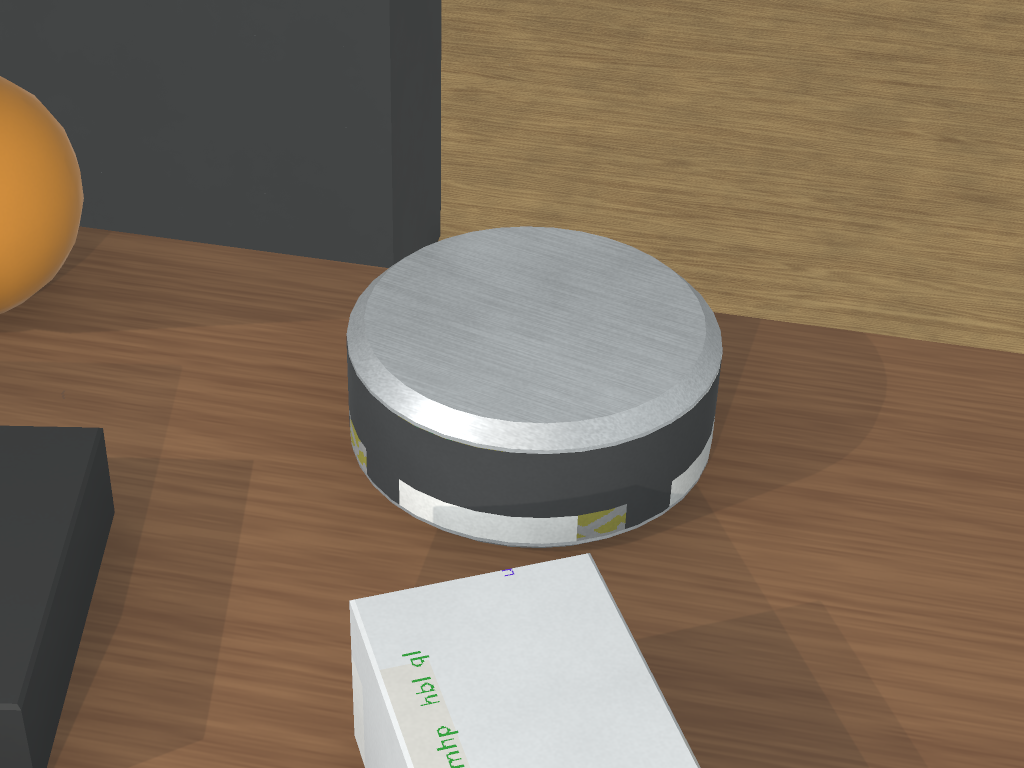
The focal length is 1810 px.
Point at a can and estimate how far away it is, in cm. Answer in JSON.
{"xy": [532, 386], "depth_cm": 38.7}
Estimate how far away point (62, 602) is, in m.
0.354
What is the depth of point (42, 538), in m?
0.358
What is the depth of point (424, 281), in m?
0.418
